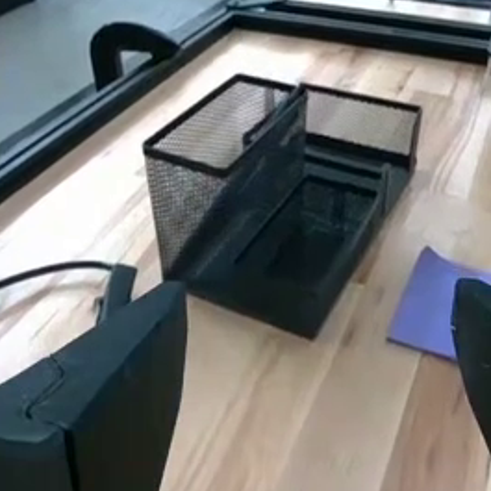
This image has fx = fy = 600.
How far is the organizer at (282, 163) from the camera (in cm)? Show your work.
True span ≈ 14.8 cm
Opposite edges: (223, 304), (305, 86)
Apparent span = sqrt((305 - 223)^2 + (304 - 86)^2) = 233 px
Depth = focal length * true span / apparent span = 600 * 14.8 / 233 = 38.1 cm
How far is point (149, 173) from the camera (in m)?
0.330
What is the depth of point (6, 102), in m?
2.463
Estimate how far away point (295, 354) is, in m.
0.341
